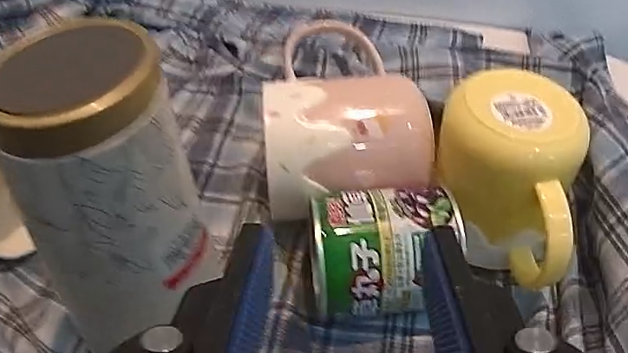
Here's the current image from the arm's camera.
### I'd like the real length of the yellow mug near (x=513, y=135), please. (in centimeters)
10.1 centimeters

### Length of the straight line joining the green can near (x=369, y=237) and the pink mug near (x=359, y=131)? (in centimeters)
6.4 centimeters

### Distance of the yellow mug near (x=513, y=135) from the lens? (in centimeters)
25.8 centimeters

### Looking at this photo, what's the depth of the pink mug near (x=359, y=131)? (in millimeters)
284 millimeters

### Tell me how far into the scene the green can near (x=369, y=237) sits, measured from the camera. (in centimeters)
24.1 centimeters

